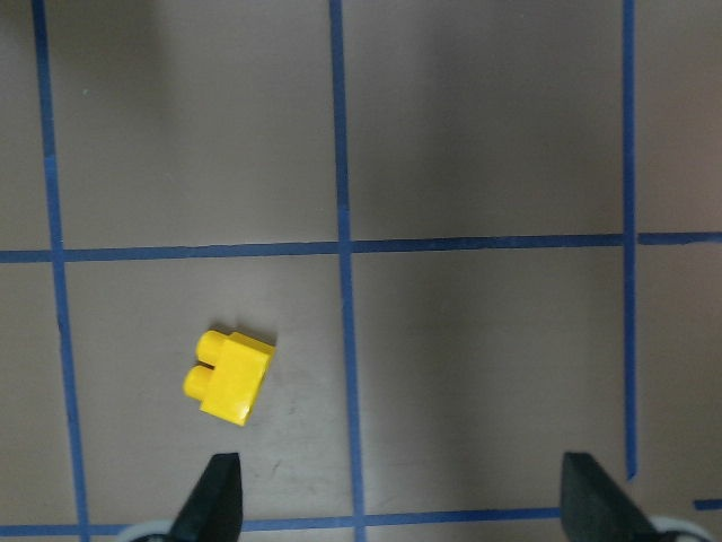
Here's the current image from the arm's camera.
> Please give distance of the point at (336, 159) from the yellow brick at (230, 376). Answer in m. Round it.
Close to 0.19 m.
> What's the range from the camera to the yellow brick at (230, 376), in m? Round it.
It's about 0.41 m away.
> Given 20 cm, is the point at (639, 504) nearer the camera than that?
No.
